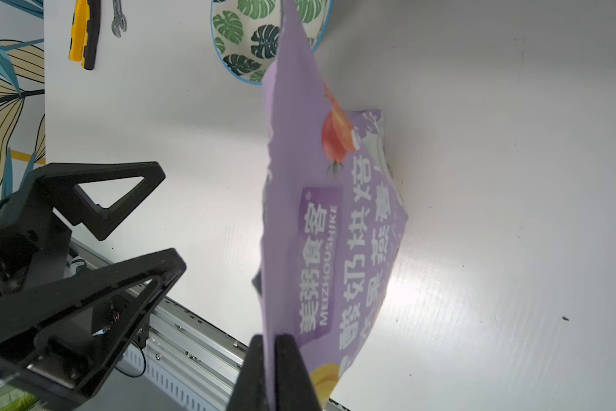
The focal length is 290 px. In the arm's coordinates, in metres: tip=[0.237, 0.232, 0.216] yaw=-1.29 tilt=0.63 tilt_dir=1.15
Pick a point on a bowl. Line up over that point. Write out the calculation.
Bowl: at (245, 9)
Spot straight below the gripper: (377, 227)
Offset right in the image ≈ -0.128 m
Offset up in the image ≈ 0.201 m
Image right, in the arm's axes = (cos(yaw), sin(yaw)) = (cos(-1.29), sin(-1.29)) = (0.277, -0.961)
Image up, in the arm's axes = (-sin(yaw), cos(yaw)) = (0.961, 0.277)
Move = offset right × image right + offset up × image up = -0.128 × (0.277, -0.961) + 0.201 × (0.961, 0.277) = (0.158, 0.179) m
Goal = tip + move = (0.237, 0.232) + (0.158, 0.179) = (0.395, 0.411) m
Length of the move = √(0.158² + 0.179²) = 0.239 m
Lined up before moving (within 0.02 m)? 0.239 ≥ 0.02, so no
